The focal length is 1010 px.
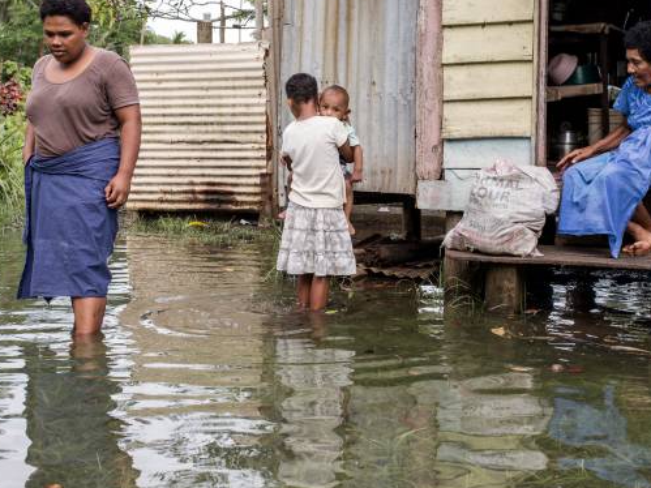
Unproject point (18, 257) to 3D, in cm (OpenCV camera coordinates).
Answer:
(-267, 12, 886)

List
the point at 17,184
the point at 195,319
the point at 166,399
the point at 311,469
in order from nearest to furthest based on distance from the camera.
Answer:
1. the point at 311,469
2. the point at 166,399
3. the point at 195,319
4. the point at 17,184

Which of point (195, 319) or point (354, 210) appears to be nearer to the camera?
point (195, 319)

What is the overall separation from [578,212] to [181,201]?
22.8 ft

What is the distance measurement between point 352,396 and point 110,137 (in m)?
1.85

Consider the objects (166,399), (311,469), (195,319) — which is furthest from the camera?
(195,319)

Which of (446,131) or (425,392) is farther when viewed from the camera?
(446,131)

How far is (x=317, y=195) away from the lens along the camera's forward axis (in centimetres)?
626

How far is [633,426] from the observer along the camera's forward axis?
3.82 meters

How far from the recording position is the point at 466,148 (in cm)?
689

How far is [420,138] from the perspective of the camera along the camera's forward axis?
701 cm

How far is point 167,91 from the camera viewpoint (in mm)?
12269

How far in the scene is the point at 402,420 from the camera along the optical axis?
3904 millimetres

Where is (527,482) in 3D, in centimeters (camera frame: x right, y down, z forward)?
(64, 75, 319)

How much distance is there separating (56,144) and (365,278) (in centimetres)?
336

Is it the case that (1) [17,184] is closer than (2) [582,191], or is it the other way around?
(2) [582,191]

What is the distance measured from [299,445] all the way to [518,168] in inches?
124

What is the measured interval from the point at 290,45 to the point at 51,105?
346 centimetres

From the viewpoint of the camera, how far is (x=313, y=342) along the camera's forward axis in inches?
215

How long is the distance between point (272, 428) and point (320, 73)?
182 inches

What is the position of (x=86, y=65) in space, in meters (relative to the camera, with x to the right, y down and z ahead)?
(-1.17, -0.87, 4.95)

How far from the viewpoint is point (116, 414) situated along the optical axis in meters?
3.98

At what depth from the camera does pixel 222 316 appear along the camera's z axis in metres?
6.18
